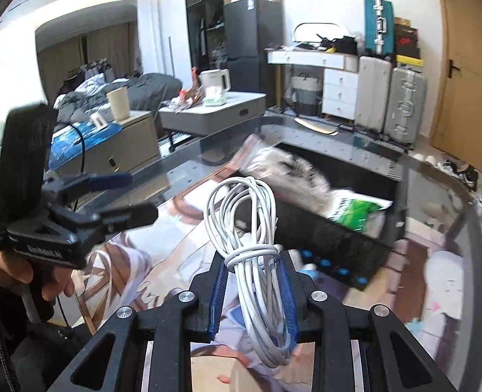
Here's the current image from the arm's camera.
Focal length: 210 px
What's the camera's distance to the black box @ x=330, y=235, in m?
The depth is 0.169 m.
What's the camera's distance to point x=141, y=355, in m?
The depth is 0.057 m.
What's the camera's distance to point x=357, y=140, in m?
The depth is 0.501 m.
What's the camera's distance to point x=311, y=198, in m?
The depth is 0.221 m.
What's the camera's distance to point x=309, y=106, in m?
The depth is 2.007 m.
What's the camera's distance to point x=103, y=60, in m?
The depth is 3.122 m.
